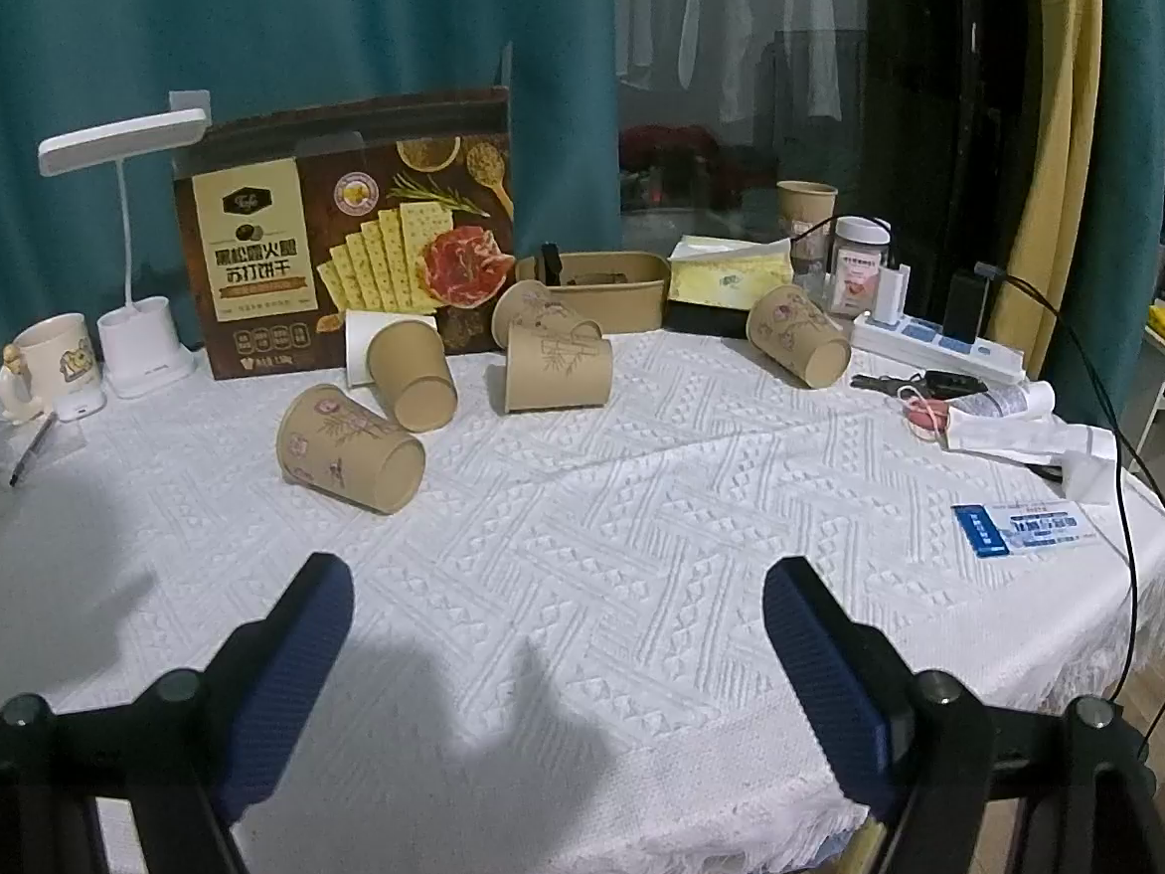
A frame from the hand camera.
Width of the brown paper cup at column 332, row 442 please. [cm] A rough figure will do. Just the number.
6
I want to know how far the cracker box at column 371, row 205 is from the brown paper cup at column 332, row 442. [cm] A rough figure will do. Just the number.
25
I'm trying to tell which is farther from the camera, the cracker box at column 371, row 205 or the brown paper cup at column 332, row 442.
cracker box
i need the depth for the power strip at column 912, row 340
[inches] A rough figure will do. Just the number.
21
